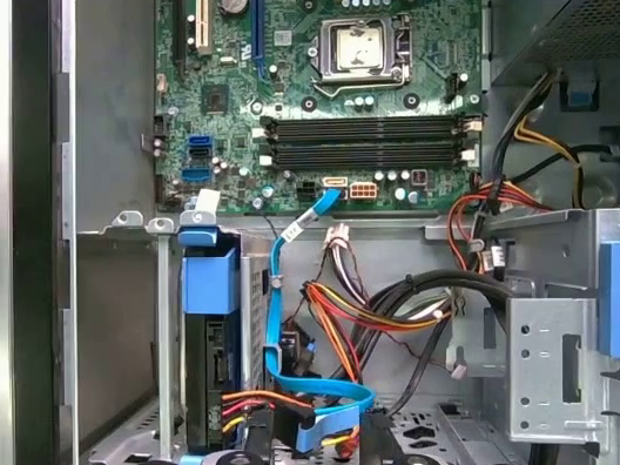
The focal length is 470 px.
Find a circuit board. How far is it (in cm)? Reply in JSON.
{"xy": [285, 109], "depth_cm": 35.6}
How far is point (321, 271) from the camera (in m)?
0.36
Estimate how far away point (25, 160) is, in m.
0.21
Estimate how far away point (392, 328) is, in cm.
29.0
